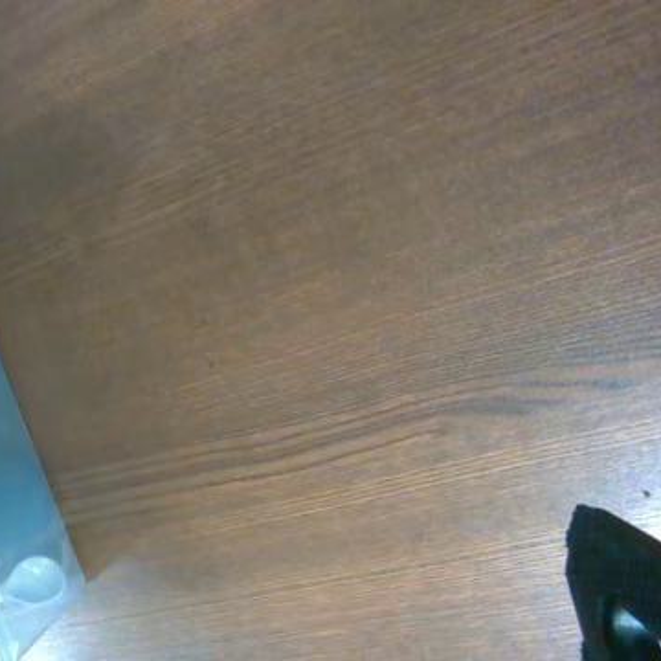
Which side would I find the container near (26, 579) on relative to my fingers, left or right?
Left, no doubt.
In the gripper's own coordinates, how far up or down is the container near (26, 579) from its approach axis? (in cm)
Go 21.4 centimeters down.
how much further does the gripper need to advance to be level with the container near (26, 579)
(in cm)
About 18.8 centimeters along the axis.
